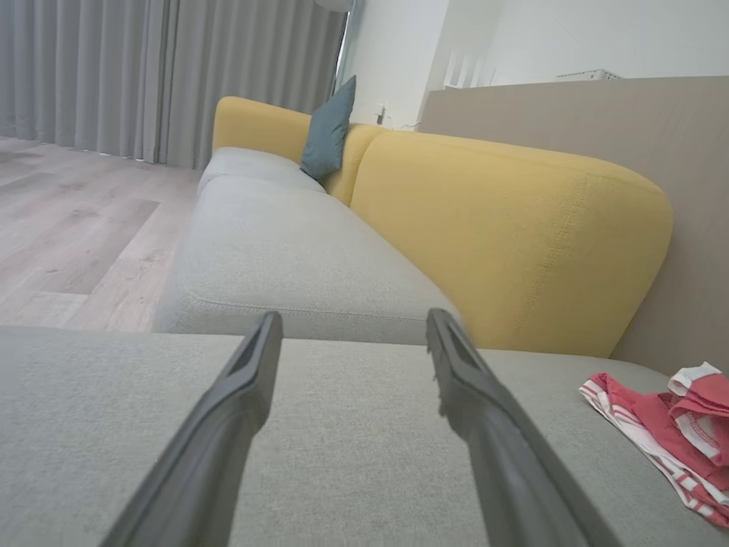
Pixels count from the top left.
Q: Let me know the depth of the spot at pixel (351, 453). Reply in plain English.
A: Somewhere near 0.28 metres.
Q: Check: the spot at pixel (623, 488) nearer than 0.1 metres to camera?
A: nope
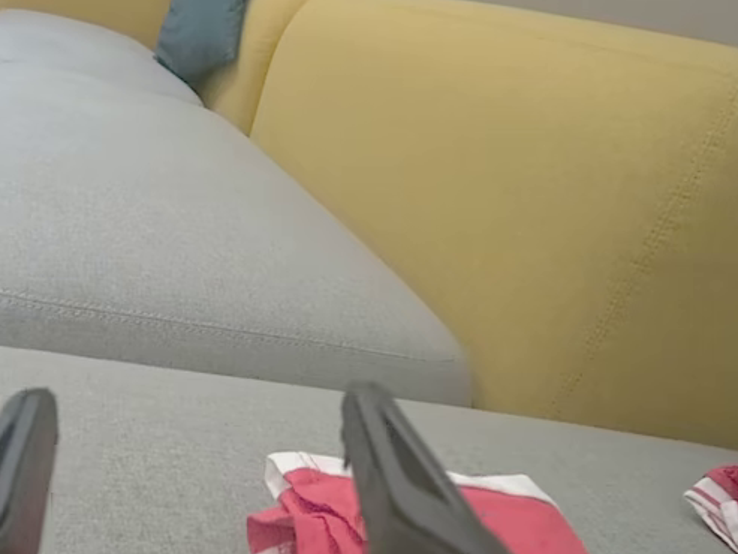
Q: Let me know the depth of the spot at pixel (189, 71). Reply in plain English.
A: Somewhere near 1.91 metres.
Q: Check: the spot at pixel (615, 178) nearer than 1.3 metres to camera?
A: yep
